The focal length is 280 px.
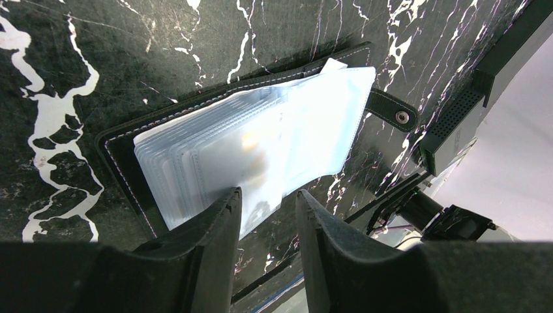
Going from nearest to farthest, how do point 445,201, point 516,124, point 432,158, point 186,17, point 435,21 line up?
point 186,17, point 435,21, point 432,158, point 516,124, point 445,201

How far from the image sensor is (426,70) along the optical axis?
10.55 inches

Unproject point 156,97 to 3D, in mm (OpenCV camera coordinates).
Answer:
(-47, -25, 114)

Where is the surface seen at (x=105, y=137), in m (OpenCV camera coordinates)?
(-0.064, -0.008, 0.107)

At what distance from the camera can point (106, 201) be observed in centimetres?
12.8

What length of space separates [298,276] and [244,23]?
387mm

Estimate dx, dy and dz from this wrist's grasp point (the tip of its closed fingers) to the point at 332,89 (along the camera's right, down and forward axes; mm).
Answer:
(37, -57, 10)

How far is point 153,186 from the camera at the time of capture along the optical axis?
12.0 centimetres

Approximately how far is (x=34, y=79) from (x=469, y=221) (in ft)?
1.85

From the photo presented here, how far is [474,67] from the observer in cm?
35.4

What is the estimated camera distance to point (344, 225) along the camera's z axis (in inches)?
3.73

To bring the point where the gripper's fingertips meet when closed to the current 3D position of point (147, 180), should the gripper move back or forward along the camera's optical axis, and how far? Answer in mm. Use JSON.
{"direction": "back", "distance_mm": 30}

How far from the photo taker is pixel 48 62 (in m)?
0.09

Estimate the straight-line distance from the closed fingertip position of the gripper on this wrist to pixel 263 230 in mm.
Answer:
110

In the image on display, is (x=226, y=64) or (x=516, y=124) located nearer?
(x=226, y=64)

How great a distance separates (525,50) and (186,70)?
0.46 metres

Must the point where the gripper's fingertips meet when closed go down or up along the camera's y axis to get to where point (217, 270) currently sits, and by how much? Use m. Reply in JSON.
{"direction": "down", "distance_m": 0.017}

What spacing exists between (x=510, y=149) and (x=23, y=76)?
0.81m

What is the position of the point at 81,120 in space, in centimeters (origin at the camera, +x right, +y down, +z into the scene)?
(-6.9, -1.4, 10.1)

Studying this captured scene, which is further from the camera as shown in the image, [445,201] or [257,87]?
[445,201]

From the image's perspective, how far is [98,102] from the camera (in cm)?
10.1

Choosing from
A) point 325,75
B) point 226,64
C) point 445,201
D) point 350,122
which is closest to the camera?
point 226,64

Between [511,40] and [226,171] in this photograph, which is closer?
[226,171]

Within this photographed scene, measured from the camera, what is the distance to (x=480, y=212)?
0.73 m

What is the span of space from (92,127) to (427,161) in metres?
0.47

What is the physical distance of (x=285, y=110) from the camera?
5.63 inches

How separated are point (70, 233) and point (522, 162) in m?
0.81
